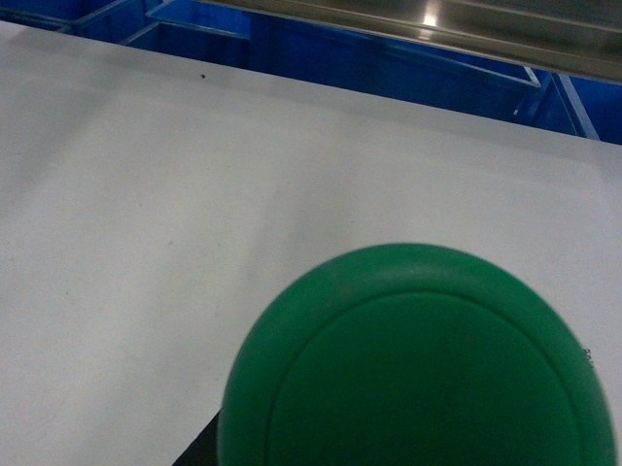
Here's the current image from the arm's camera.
<question>Camera-wise, the spot at pixel <218, 74> or the spot at pixel <22, 440>, which is closer?</question>
<answer>The spot at pixel <22, 440></answer>
<question>Camera-wise, the spot at pixel <188, 72> or the spot at pixel <280, 347>, which is closer?</question>
<answer>The spot at pixel <280, 347></answer>
<question>Camera-wise, the spot at pixel <48, 124> or the spot at pixel <473, 302>, which is closer?</question>
<answer>The spot at pixel <473, 302></answer>
<question>What's the depth to the spot at pixel <386, 32>? A rough figure will do. Say it as you would aloud.</question>
<answer>Twelve inches</answer>
<question>Measure the spot at pixel <22, 440> to the spot at pixel <218, 74>, straight line. A rough figure will do. Say it as you would aloud.</question>
<answer>Thirteen inches</answer>
